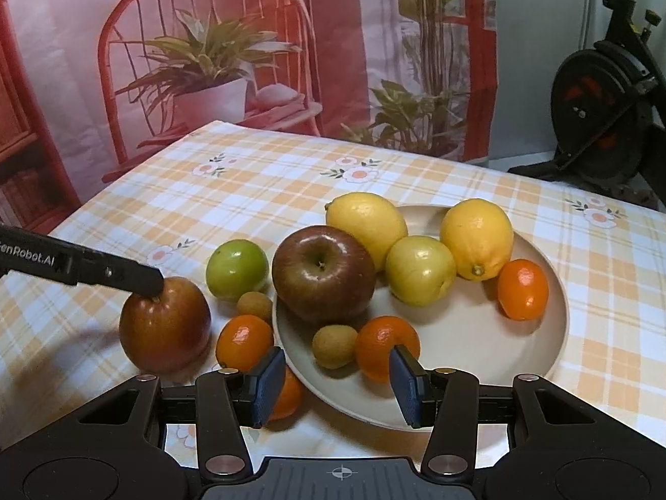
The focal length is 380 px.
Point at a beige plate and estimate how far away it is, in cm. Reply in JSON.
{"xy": [547, 341], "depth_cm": 20.6}
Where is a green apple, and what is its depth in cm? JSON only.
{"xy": [236, 270], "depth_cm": 26.1}
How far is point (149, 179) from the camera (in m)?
0.475
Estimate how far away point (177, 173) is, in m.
0.476
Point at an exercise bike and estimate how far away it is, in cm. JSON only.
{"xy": [633, 113], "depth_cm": 79.2}
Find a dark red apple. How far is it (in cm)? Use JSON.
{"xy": [323, 273], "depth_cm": 21.8}
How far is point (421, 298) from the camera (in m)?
0.236
